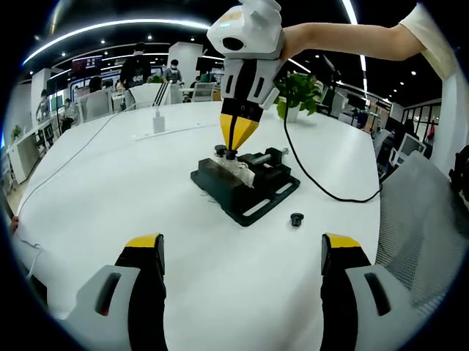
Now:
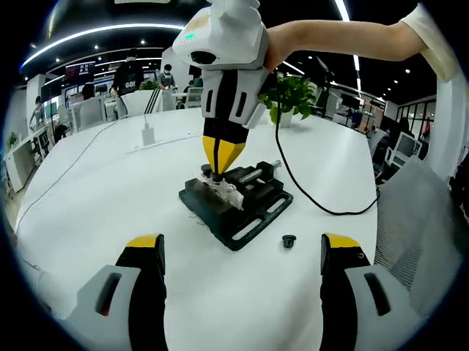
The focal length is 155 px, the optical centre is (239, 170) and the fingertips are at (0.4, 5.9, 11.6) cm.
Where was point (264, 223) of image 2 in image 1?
[272, 203]
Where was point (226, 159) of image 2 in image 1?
[240, 136]
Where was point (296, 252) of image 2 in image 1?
[304, 231]
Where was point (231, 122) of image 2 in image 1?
[248, 101]
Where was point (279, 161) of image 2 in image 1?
[287, 149]
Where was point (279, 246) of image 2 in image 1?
[287, 225]
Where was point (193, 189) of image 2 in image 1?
[205, 167]
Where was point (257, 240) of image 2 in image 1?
[266, 217]
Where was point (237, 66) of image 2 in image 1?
[257, 55]
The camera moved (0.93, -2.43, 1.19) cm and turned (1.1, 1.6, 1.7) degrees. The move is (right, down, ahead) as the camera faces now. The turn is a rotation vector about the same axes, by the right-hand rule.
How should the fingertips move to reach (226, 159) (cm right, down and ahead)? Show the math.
Same point in image 1: (240, 136)
Lens distortion: small
Corrected for the turn = (240, 136) rotated by (-1.1, -1.6, -1.7) degrees = (235, 139)
Shift in y = 139 - 159 = -20 px
Pixels from centre = 139 - 170 = -31 px
Depth = (focal length × move down - pixels from centre × move ahead) / shift = (155 × (-2.43) - (-31) × 1.19) / (-20) = (-376.65 - (-36.89)) / (-20) = -339.76 / (-20) = 17.0 cm
Right of the camera = (x - centre x) × depth / focal length = (226 - 239) × 17.0 / 155 = -1.4 cm
Down from the camera = (y - centre y) × depth / focal length = (159 - 170) × 17.0 / 155 = -1.2 cm
Offset = (right, down, depth) - fingertips = (-1.4, -1.2, 17.0) - (0.4, 5.9, 11.6) = (-1.8, -7.1, 5.4) cm
Would closing now pinch that exact spot? no
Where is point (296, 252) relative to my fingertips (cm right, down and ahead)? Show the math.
Same point in image 1: (304, 231)
Lens distortion: too large to triangulate
Depth ≈ 17.2 cm
Right of the camera ≈ 7.4 cm
Down from the camera ≈ 10.7 cm
Offset = (right, down, depth) - fingertips = (7.4, 10.7, 17.2) - (0.4, 5.9, 11.6) = (7.0, 4.8, 5.6) cm
Would closing now pinch that exact spot? no
